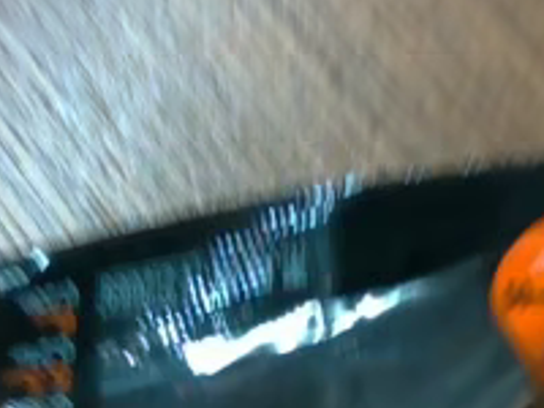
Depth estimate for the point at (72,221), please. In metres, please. 0.126
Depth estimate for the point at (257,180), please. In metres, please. 0.126
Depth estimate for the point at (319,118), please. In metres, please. 0.129
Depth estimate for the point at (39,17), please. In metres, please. 0.137
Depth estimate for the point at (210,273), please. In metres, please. 0.091
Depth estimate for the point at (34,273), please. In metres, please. 0.097
